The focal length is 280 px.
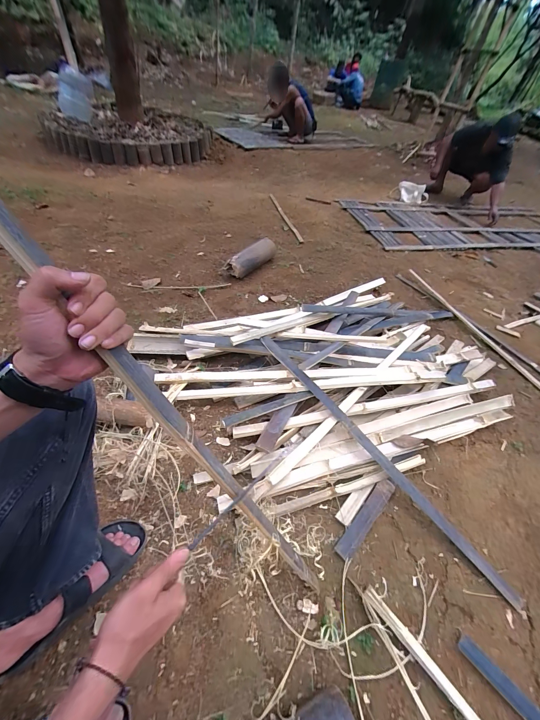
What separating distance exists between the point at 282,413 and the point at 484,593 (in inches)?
23.51

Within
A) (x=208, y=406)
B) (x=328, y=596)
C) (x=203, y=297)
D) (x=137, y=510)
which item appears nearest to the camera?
(x=328, y=596)

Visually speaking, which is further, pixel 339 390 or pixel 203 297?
pixel 203 297

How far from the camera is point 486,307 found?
1489 millimetres

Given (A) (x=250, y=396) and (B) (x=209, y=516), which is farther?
(A) (x=250, y=396)

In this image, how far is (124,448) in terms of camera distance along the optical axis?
2.274 ft

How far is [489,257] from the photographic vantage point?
1.967 m

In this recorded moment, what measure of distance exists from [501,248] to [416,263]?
87.8cm

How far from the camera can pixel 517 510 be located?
0.729 metres

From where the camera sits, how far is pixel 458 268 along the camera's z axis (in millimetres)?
1781

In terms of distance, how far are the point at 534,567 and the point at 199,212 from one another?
2.221 m

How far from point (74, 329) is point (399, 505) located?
2.652 feet

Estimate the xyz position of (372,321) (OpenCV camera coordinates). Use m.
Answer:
(0.416, -0.154, 1.129)

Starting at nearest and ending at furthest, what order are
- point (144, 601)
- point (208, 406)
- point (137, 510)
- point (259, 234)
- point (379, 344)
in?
point (144, 601), point (137, 510), point (208, 406), point (379, 344), point (259, 234)

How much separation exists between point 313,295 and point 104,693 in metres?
1.350

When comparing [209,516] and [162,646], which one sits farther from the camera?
[209,516]

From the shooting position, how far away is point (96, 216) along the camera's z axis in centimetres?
160.5

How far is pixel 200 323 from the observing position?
111.5cm

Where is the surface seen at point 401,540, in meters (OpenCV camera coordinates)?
(0.317, 0.436, 0.672)

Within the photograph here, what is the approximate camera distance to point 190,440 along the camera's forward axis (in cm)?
34.3

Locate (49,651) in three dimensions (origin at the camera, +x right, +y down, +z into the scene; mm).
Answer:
(-371, 492, 469)

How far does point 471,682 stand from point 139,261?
176.2cm

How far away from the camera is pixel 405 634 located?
544mm
